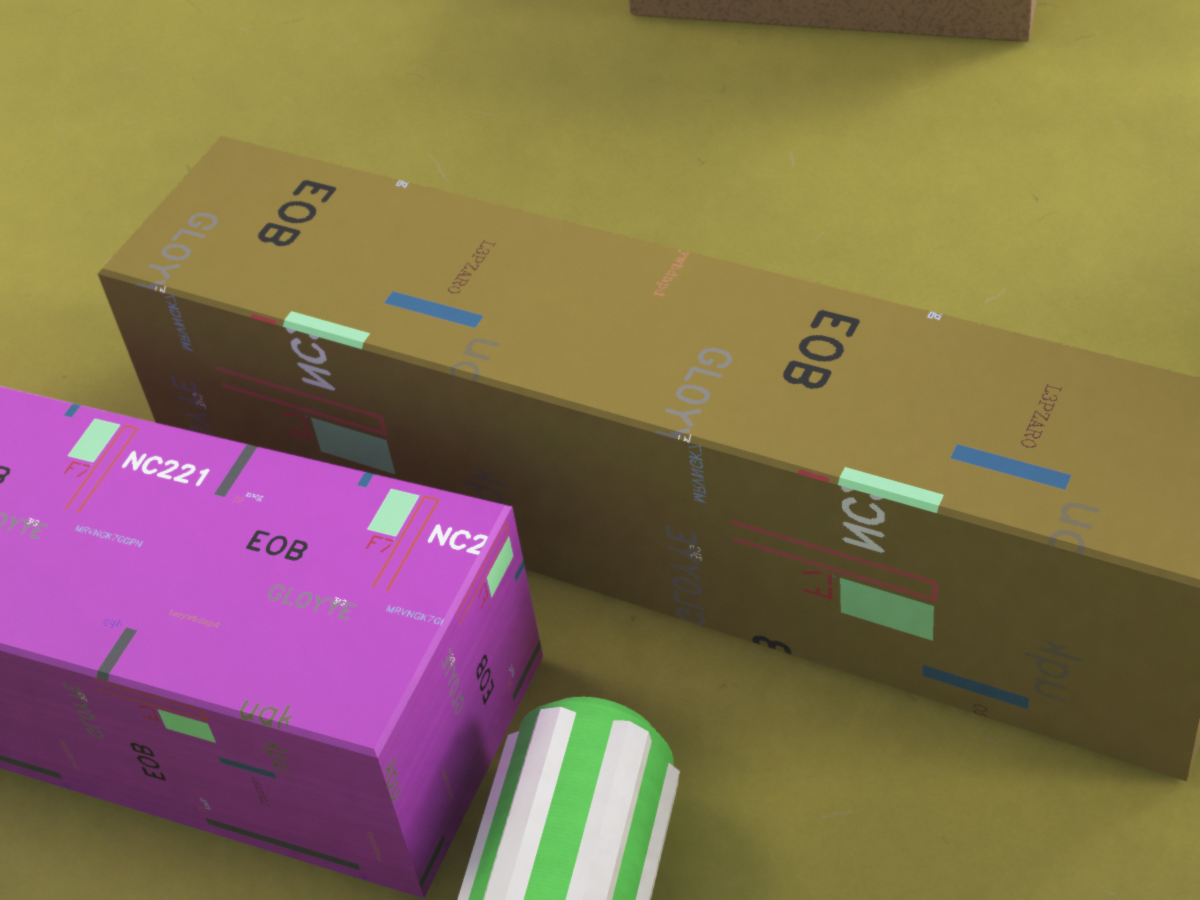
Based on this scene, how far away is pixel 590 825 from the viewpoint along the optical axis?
0.283 meters

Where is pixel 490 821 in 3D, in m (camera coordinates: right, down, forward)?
(-0.016, 0.054, 0.293)

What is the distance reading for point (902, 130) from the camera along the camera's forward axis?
415 millimetres

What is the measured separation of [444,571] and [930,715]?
0.269 ft

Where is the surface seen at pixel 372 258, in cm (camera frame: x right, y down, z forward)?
(-3.8, -3.2, 33.4)

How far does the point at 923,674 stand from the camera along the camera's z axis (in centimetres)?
31.5

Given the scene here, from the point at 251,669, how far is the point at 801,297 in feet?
0.338

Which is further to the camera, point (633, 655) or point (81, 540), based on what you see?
point (633, 655)

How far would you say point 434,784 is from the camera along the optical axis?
299 millimetres

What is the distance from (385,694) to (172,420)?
0.334ft

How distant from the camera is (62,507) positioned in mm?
313

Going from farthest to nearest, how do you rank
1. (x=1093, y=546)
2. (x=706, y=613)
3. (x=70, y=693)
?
(x=706, y=613) > (x=70, y=693) > (x=1093, y=546)

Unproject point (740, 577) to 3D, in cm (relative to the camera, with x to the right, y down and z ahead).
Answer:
(2.2, 2.0, 31.9)

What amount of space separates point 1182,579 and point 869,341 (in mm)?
62

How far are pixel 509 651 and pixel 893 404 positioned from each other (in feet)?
0.236

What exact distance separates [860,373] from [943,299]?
8.2 cm

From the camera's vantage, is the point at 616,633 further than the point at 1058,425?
Yes

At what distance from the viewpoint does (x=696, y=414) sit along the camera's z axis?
302mm

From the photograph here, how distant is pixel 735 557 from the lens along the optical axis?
0.315 m

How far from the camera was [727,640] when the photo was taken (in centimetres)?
33.2

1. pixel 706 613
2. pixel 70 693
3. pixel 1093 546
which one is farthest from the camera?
pixel 706 613

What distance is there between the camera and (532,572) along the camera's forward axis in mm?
346
